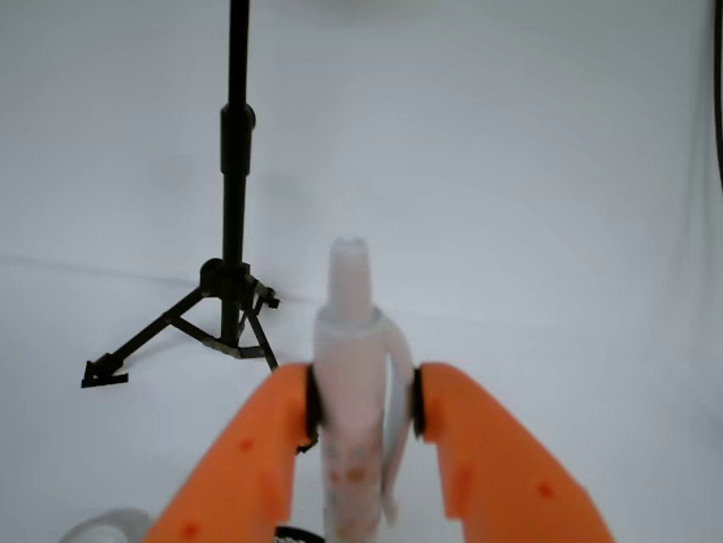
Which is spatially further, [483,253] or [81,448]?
[483,253]

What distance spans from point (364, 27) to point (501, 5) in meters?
0.108

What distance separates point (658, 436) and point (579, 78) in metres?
0.342

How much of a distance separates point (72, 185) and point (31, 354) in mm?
151

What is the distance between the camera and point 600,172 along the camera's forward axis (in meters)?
0.413

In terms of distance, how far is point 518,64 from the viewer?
36.4 cm

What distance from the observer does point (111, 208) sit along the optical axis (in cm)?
41.9

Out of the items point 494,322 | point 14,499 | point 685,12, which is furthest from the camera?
point 494,322

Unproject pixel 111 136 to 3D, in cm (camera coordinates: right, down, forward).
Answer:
(-21.6, -11.7, 38.7)

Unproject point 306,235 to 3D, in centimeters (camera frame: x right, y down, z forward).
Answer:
(-5.4, -3.6, 43.6)

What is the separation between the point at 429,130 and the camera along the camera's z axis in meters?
0.389

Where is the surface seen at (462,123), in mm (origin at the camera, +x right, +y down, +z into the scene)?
(89, -131, 387)

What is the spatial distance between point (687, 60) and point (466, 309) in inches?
11.63

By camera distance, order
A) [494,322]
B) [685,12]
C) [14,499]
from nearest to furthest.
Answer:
[14,499] < [685,12] < [494,322]

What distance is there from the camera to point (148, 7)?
1.115 ft

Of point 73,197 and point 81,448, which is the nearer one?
point 81,448

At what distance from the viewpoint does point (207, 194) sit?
41.3cm

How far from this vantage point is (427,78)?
1.206 ft

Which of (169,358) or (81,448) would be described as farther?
(169,358)

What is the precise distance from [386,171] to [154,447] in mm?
290

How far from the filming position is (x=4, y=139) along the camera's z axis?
0.386 meters

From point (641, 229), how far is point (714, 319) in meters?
0.162

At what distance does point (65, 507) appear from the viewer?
282 millimetres
